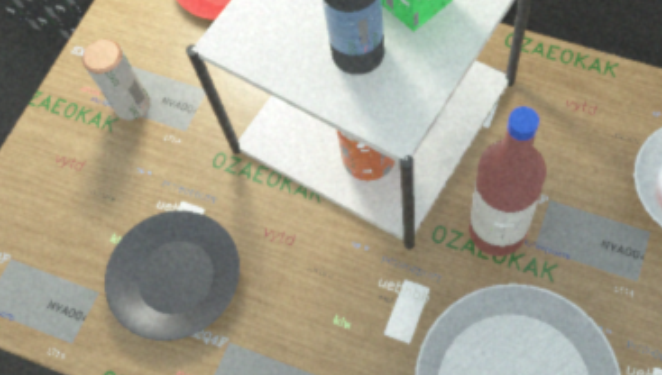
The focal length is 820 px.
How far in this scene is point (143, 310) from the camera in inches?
42.24

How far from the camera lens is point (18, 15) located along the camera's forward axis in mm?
2432

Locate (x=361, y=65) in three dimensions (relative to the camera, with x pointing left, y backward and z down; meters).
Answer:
(-0.034, -0.885, -0.132)

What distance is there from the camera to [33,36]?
2.464 m

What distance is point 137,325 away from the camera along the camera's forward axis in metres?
1.057

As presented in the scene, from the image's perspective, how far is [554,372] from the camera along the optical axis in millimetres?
992

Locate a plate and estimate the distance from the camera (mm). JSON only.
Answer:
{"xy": [172, 274], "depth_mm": 1093}

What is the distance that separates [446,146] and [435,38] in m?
0.240

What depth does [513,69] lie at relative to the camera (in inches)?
44.20

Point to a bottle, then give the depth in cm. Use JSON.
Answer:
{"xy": [507, 186], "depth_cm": 88.2}

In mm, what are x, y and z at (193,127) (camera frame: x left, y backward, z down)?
(194, -1186, -86)

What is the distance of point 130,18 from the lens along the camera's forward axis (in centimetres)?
127.5

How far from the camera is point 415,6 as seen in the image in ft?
2.875
